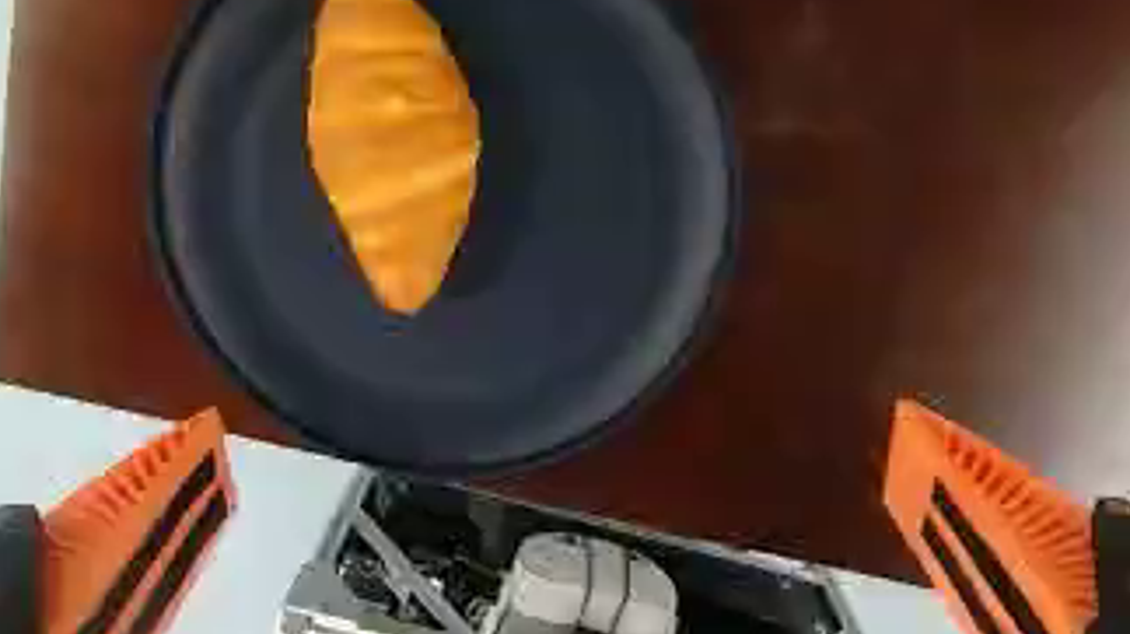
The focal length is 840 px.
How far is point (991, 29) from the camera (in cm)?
35.8
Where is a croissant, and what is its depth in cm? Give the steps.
Pixel: (390, 99)
Edge pixels: (309, 136), (477, 136)
Size in pixels = 477 - 309 = 168 px
True size ~ 6.6 cm
Depth = focal length * true size / size in pixels = 840 * 6.6 / 168 = 33.0 cm
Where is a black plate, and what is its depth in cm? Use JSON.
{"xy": [599, 243], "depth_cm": 37.8}
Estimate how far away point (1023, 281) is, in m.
0.383
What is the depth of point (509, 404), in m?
0.389
